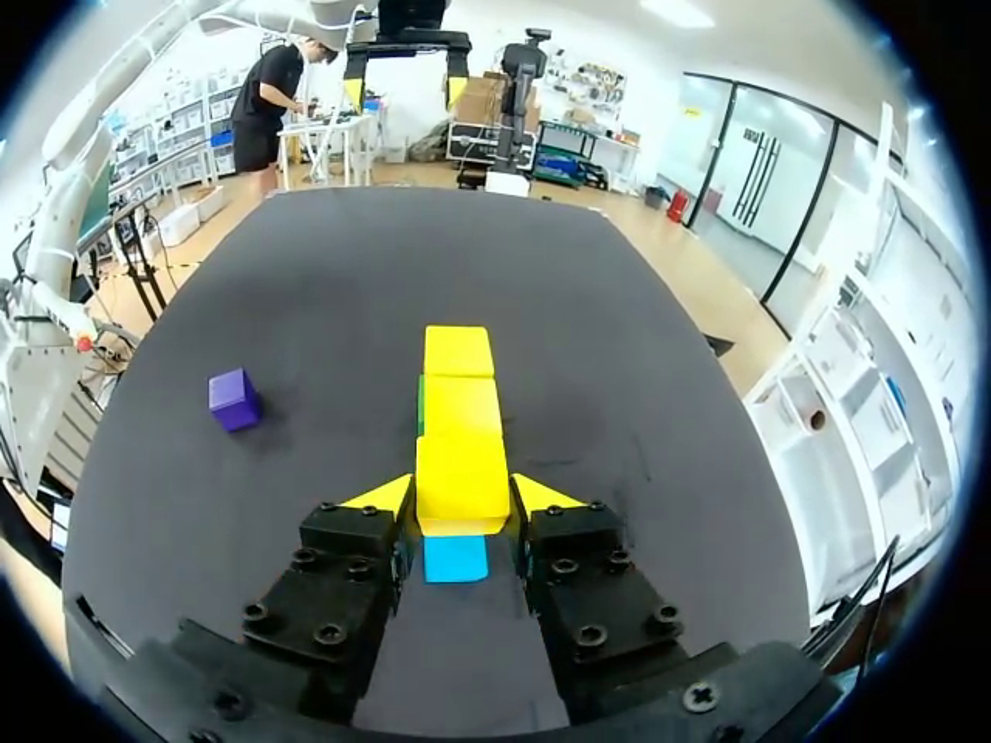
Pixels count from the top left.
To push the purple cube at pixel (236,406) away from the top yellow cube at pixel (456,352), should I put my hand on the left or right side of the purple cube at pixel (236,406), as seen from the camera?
Right
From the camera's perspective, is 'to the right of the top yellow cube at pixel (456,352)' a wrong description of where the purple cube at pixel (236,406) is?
Yes
